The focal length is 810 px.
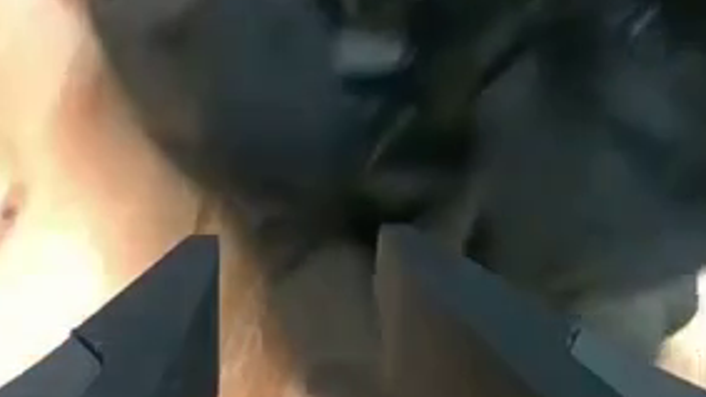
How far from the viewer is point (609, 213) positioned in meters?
0.195

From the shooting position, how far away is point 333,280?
0.274 m

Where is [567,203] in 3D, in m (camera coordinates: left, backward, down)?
(-0.050, -0.202, 0.001)

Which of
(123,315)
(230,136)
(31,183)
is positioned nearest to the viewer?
(123,315)

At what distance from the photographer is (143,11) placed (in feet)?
0.860

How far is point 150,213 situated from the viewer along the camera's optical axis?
1.021 feet

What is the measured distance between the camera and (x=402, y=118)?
242mm

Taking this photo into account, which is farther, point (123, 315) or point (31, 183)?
point (31, 183)

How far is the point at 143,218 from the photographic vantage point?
30.9 centimetres

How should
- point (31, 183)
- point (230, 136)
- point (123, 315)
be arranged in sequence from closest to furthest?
point (123, 315), point (230, 136), point (31, 183)

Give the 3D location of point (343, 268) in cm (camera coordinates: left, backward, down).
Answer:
(0.4, -27.2, 2.3)

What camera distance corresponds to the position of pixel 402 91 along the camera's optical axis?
0.241 metres

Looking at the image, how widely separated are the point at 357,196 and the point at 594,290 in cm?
7.6

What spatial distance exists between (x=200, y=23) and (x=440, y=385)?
182 millimetres

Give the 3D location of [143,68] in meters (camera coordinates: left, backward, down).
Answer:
(0.070, -0.260, -0.043)

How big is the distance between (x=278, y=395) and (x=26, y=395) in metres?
0.252

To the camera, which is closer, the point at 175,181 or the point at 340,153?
the point at 340,153

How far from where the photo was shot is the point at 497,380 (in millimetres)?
75

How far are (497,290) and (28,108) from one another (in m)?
0.261

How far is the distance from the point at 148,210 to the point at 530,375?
25.8cm

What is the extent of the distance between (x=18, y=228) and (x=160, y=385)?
9.68 inches

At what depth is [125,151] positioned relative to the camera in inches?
12.44
